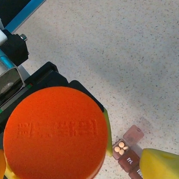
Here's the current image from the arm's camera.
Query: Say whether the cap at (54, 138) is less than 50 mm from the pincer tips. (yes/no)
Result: Yes.
